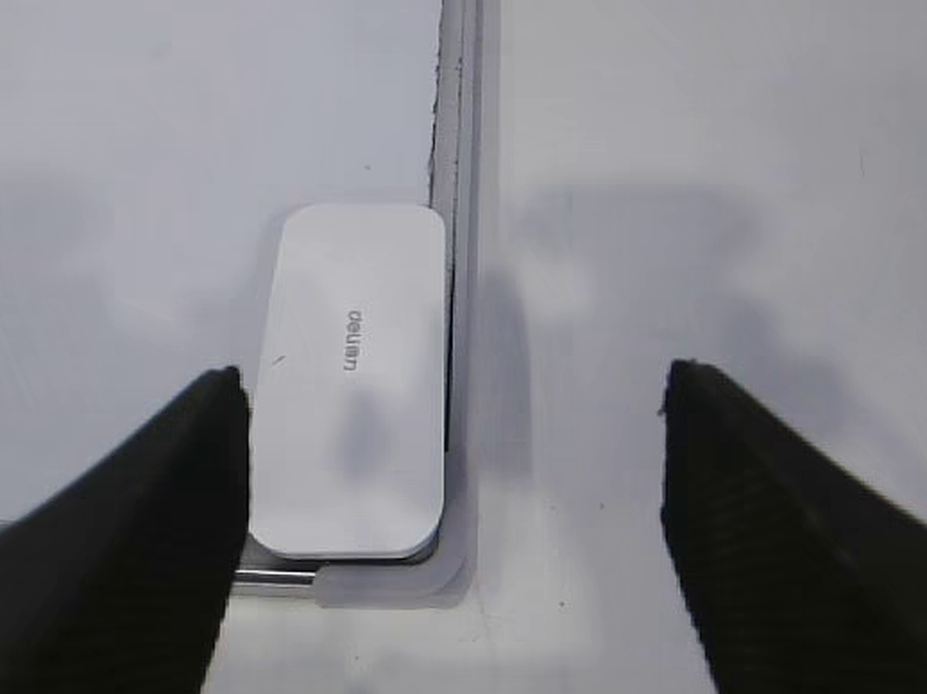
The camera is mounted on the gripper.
Distance from the end of the fingers to the white eraser located at column 353, row 380, please. [inches]
roughly 6.7 inches
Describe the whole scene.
A white board with a grey frame and a pale plastic corner piece lies on a white surface marked with a few small specks. A white rounded rectangular object with grey lettering sits on the board's corner, partly against the frame. Two dark, ridged gripper fingers reach in from the lower left and lower right, and soft shadows fall across the surfaces.
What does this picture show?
A flat white rounded rectangular object with small grey lettering rests at the corner of a framed white board, with two dark gripper fingers in the foreground.
